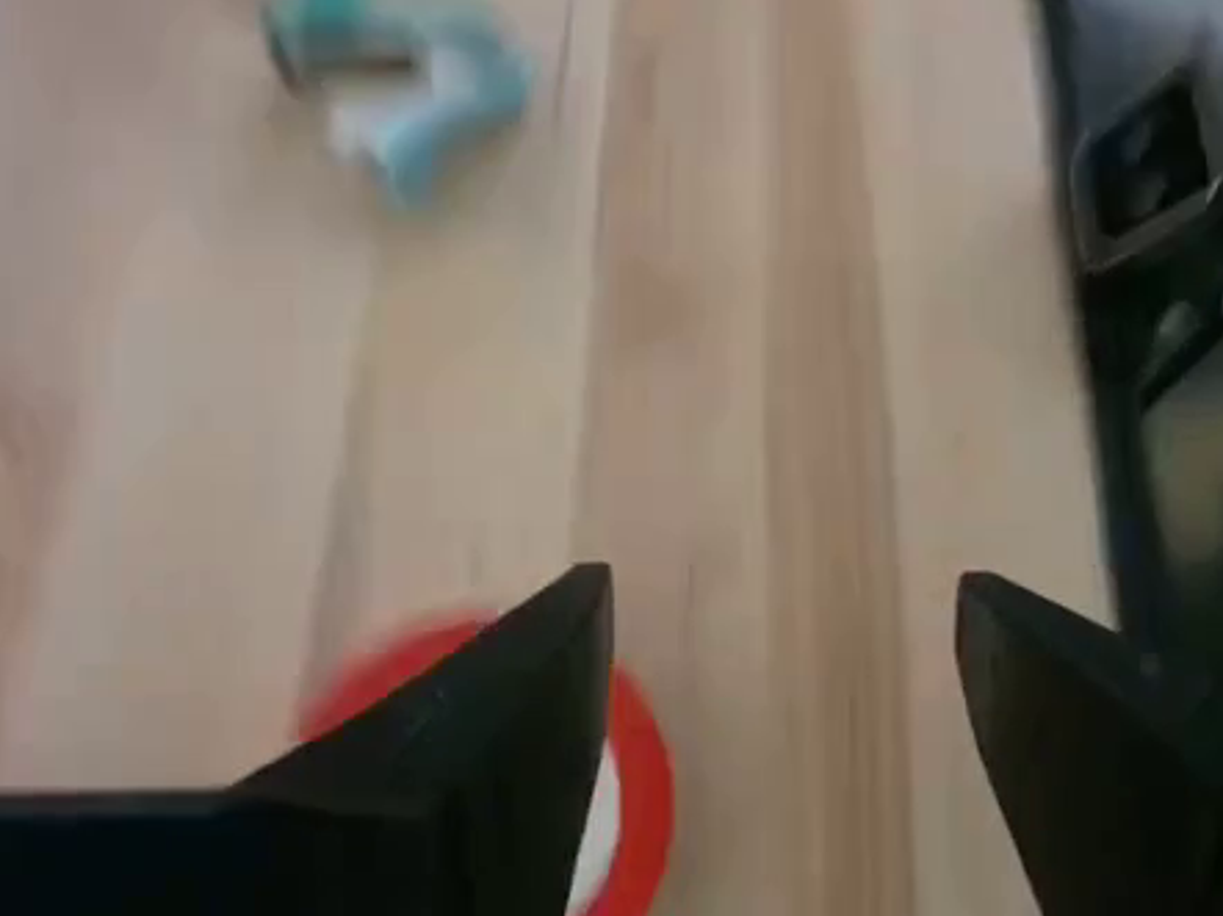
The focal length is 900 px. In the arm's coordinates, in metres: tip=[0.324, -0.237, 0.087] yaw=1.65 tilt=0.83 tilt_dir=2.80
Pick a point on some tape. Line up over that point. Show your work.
Tape: at (629, 792)
Spot straight below the gripper: (591, 691)
Error right in the image ~ 0.000 m
Error up in the image ~ -0.019 m
Image right, in the arm's axes = (cos(yaw), sin(yaw)) = (cos(1.65), sin(1.65)) = (-0.079, 0.997)
Image up, in the arm's axes = (-sin(yaw), cos(yaw)) = (-0.997, -0.079)
Move = error right * image right + error up * image up = 0.000 * (-0.079, 0.997) + (-0.019) * (-0.997, -0.079) = (0.019, 0.002) m
New position = tip + move = (0.324, -0.237) + (0.019, 0.002) = (0.343, -0.235) m
Distance to move = sqrt(0.019**2 + 0.002**2) = 0.019 m
Lined up to begin with (within 0.02 m)? 0.019 < 0.02, so yes
